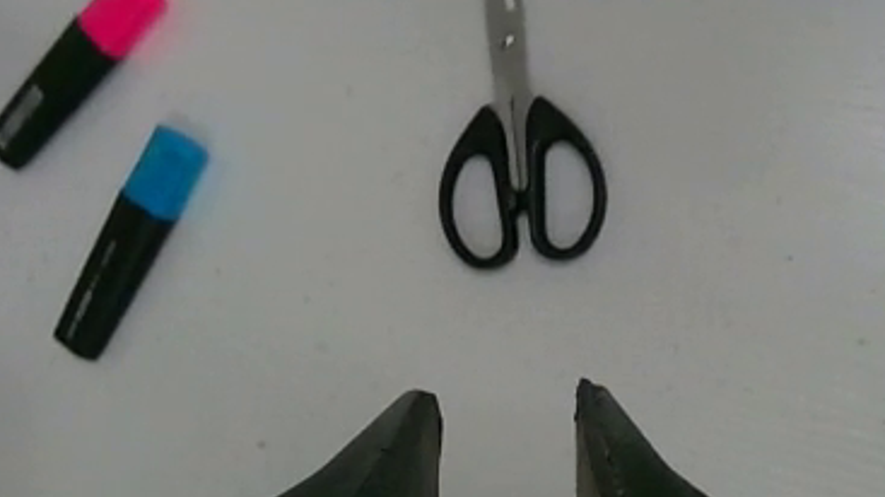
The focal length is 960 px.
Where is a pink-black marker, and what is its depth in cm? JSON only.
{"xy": [126, 10], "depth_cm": 39.6}
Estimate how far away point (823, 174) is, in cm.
33.0
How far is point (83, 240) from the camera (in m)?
0.415
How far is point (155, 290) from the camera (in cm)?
40.4
